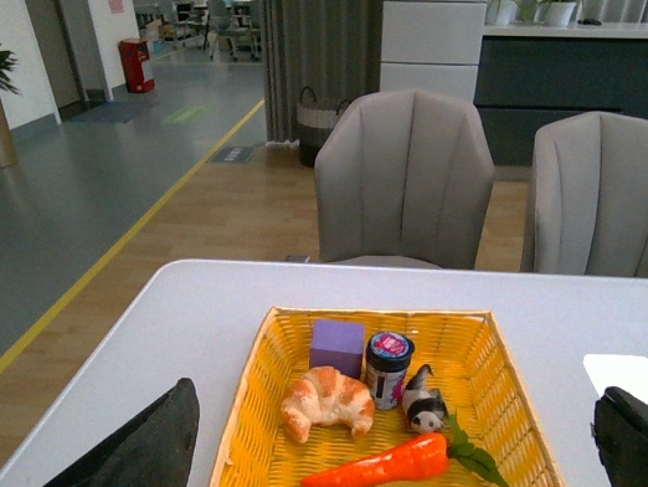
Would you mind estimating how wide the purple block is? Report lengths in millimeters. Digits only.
57

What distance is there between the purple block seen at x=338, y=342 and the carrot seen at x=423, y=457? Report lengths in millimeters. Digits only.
156

